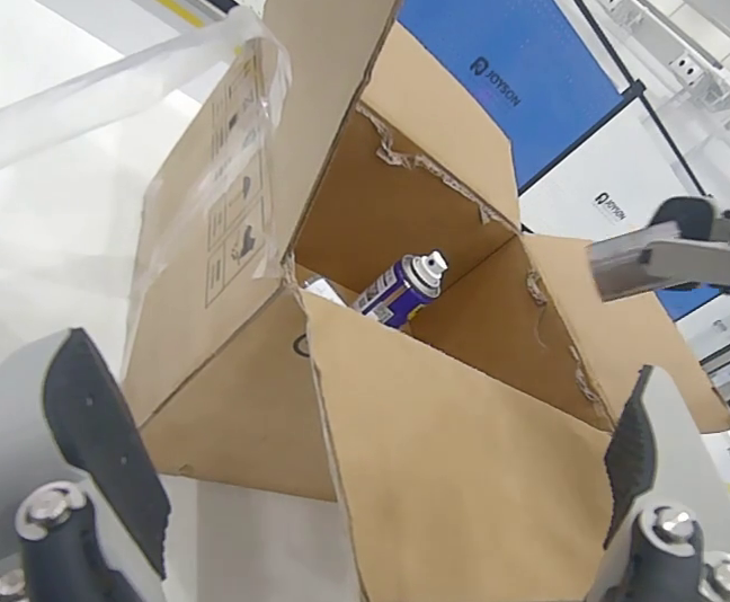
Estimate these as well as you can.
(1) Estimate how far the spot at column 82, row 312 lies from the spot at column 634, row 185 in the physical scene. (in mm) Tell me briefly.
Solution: Straight line: 4013 mm.
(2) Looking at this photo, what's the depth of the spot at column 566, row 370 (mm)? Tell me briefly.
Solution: Depth: 433 mm.
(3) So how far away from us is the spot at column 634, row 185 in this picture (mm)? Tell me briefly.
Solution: Depth: 3705 mm.
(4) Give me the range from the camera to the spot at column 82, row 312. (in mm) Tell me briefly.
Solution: Approximately 327 mm.
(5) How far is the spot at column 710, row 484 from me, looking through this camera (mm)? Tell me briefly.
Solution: The camera is 90 mm from the spot at column 710, row 484.
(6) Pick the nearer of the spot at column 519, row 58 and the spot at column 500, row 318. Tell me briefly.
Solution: It looks like the spot at column 500, row 318 is nearer.
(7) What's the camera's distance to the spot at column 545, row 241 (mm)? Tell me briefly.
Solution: Somewhere near 537 mm.
